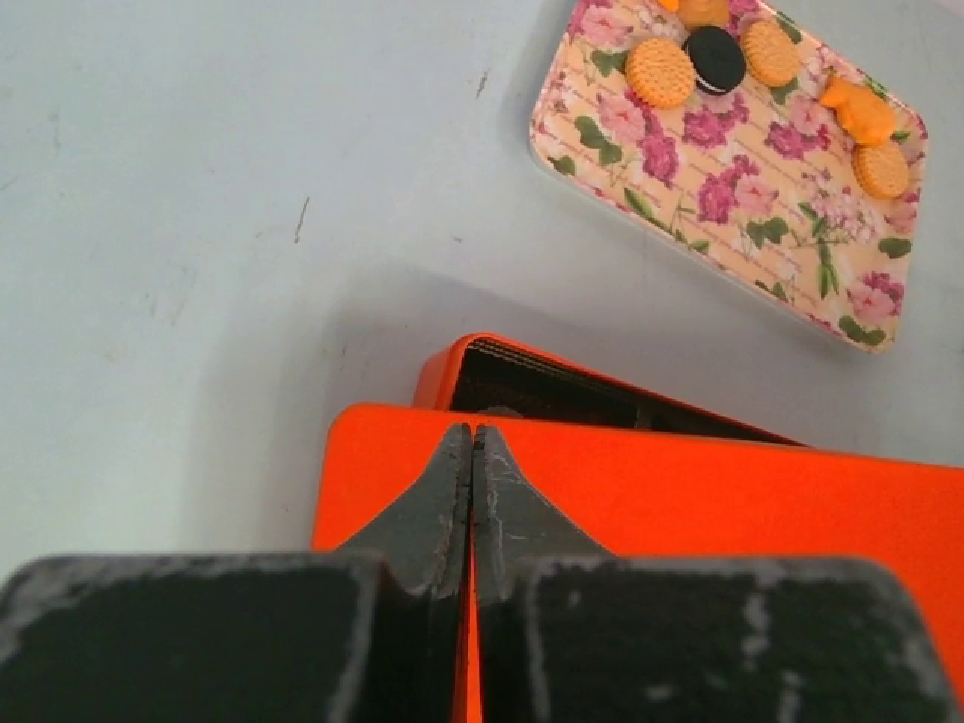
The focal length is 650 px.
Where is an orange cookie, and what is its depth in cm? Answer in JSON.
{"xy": [878, 161], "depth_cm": 47.1}
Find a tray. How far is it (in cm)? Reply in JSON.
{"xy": [728, 172], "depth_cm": 43.0}
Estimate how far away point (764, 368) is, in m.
0.418
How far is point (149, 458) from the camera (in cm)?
28.6
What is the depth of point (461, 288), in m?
0.353
